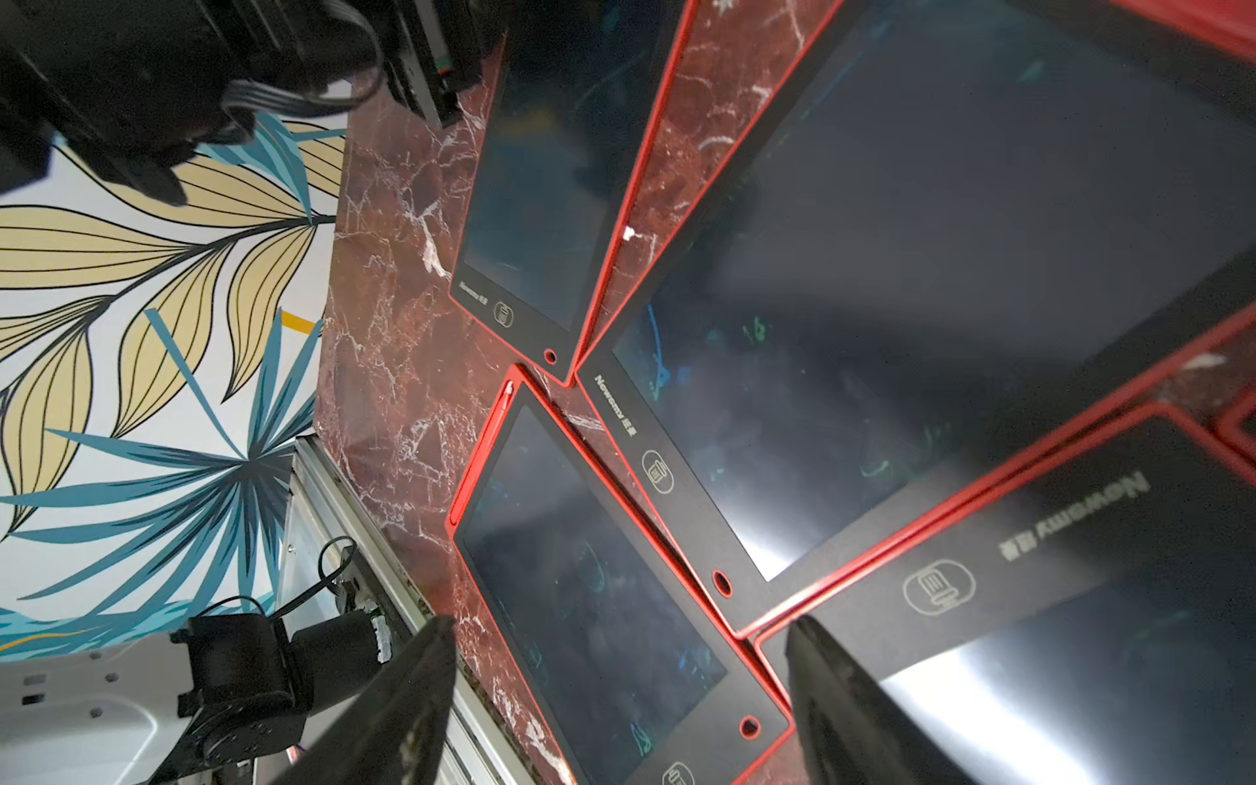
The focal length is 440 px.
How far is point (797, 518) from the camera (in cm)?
16.8
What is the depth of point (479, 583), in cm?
30.8
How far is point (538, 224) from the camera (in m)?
0.262
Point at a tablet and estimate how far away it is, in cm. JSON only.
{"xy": [961, 249], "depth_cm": 13.5}
